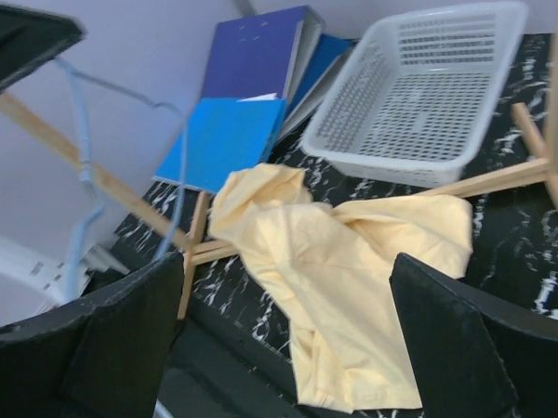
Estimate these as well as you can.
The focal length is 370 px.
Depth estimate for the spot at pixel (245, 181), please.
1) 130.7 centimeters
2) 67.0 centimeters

2

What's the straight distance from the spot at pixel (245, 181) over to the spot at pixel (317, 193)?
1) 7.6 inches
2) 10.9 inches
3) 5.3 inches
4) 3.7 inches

3

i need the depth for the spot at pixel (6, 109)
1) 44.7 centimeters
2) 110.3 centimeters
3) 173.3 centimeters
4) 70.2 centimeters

1

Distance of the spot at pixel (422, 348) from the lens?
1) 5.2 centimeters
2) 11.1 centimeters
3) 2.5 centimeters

2

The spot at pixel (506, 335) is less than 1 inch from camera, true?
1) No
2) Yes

1

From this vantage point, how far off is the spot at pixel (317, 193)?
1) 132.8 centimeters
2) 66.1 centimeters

2

